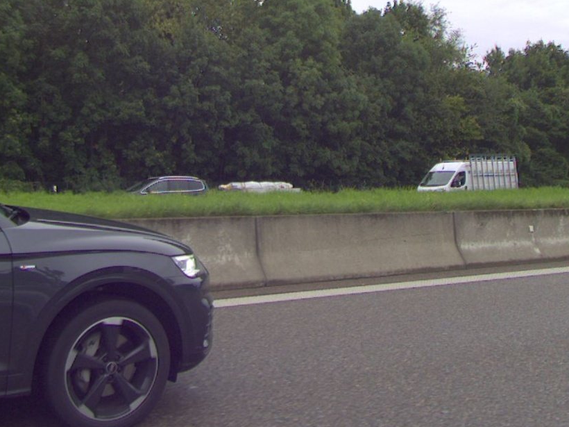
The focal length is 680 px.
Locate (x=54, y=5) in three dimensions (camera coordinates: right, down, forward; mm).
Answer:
(-12645, -10957, 35878)

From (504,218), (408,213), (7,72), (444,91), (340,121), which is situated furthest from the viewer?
(444,91)

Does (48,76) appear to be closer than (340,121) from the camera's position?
Yes

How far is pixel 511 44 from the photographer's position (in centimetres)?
6575

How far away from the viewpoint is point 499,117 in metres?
59.0

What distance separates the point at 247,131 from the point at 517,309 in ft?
131

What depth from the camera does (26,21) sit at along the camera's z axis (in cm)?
3559

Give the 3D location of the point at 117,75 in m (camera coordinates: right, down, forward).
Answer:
(-10.26, -8.15, 40.80)

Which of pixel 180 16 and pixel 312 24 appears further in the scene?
pixel 312 24

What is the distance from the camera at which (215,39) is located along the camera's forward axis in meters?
42.9

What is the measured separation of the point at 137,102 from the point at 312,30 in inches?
551

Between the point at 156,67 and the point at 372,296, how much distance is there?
112 feet

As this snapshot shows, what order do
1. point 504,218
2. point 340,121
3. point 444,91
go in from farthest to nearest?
point 444,91 → point 340,121 → point 504,218

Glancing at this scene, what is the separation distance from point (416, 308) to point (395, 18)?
49489 millimetres

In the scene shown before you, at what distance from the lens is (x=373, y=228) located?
31.5 ft

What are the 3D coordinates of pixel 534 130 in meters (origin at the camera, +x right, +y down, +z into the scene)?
(21.38, -6.98, 61.26)

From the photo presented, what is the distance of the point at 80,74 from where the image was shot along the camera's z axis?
118ft

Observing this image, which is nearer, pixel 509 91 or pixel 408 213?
pixel 408 213

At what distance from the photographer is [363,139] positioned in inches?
1940

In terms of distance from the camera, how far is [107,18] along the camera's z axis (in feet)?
119

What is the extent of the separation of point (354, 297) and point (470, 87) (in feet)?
176

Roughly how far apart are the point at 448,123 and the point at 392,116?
5186 mm

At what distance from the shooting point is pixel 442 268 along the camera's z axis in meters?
9.78
